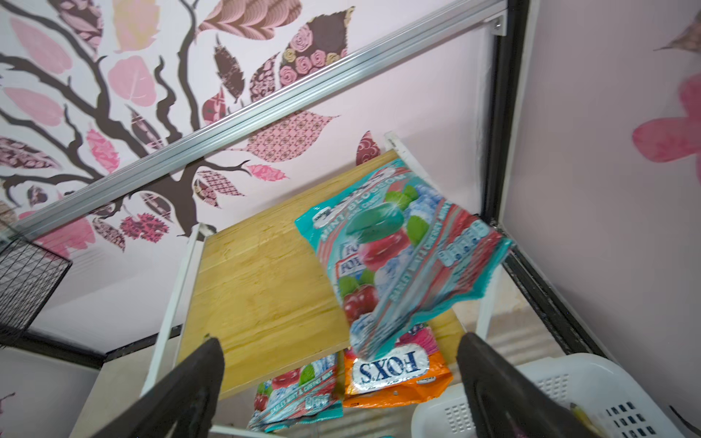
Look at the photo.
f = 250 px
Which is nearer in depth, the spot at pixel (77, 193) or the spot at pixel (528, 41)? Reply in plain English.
I'd say the spot at pixel (528, 41).

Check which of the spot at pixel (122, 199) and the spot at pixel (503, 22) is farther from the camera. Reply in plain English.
The more distant is the spot at pixel (122, 199).

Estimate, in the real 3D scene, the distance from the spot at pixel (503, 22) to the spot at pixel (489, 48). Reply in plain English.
About 56 millimetres apart.

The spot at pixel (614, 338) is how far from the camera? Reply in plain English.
It's about 388 millimetres away.

